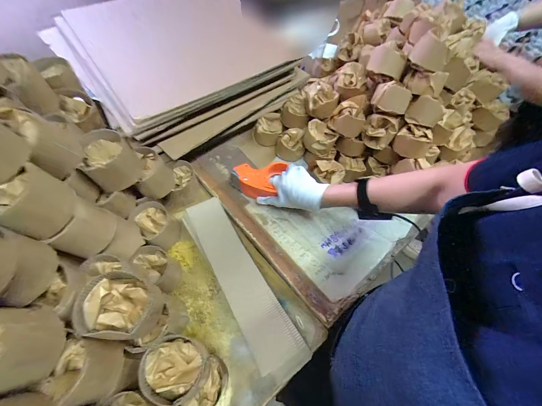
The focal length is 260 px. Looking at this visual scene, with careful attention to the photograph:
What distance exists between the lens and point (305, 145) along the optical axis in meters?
0.668

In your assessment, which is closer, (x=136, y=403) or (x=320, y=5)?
(x=136, y=403)

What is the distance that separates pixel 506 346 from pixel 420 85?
1.781 ft

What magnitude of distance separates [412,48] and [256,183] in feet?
1.457

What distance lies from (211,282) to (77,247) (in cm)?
24.7

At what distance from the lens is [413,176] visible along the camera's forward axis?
1.418 ft

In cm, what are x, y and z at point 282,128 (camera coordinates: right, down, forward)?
(3.1, -20.5, 70.3)

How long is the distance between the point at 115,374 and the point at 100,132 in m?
0.379

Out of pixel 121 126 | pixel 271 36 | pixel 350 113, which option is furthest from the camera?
pixel 271 36

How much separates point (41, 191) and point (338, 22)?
117.8 cm

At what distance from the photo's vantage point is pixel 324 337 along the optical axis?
49.6 cm

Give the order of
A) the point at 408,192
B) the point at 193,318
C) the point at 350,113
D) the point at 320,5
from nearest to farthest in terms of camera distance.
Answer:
the point at 408,192, the point at 193,318, the point at 350,113, the point at 320,5

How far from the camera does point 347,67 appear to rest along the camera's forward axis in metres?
0.625

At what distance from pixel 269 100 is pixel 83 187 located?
0.501m

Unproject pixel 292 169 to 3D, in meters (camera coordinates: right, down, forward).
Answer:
(0.050, -0.078, 0.593)

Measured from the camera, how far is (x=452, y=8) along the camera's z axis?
60.2 centimetres

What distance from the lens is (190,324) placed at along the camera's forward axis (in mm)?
491

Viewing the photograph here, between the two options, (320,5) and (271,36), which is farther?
(320,5)

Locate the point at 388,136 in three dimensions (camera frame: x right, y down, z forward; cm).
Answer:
(27.2, -15.3, 59.4)

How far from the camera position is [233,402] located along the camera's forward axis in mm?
438

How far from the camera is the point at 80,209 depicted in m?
0.373

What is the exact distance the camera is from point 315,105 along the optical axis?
633mm

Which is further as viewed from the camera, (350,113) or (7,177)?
(350,113)
